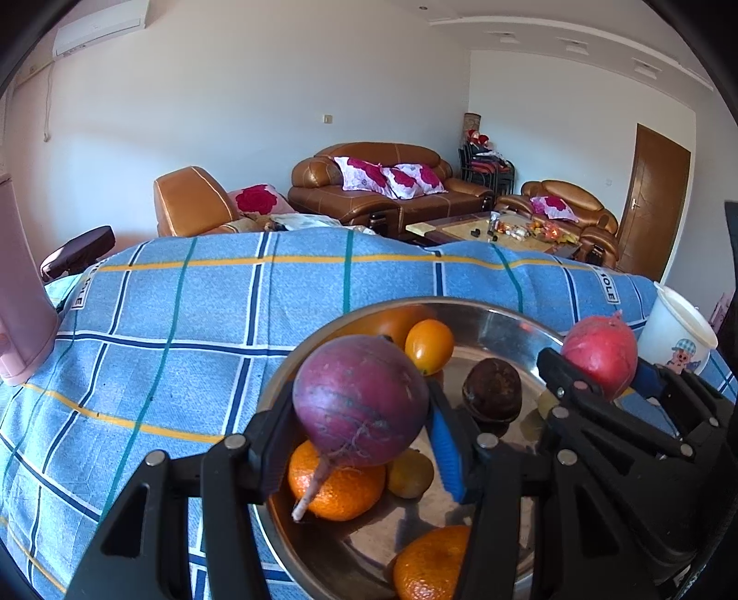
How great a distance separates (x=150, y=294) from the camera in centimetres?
21.8

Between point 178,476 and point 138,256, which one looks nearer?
point 178,476

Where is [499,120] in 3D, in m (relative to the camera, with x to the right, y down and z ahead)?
(2.041, -2.868, 3.038)

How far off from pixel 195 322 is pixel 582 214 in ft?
12.12

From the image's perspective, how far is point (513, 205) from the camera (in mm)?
2704

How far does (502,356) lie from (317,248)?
0.596 feet

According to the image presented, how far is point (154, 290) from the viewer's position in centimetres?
21.9

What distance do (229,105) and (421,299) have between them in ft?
8.01

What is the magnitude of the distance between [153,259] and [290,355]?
0.20 m

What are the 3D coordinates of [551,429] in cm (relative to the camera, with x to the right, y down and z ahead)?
(6.9, 4.1, 8.0)

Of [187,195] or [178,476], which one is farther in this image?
[187,195]

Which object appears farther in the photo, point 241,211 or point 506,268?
point 241,211

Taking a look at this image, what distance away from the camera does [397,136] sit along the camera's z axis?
9.203 feet

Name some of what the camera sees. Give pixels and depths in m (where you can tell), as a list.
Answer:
- dark brown round fruit (492, 390): 0.159 m
- purple round radish (362, 399): 0.086 m
- pink container (19, 296)
- steel bowl (498, 319): 0.210 m
- blue checked cloth (185, 323): 0.216 m

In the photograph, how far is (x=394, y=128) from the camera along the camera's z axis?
2.72 meters

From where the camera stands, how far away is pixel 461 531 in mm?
87

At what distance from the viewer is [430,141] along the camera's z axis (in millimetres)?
3142

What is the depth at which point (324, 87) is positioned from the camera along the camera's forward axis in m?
2.01
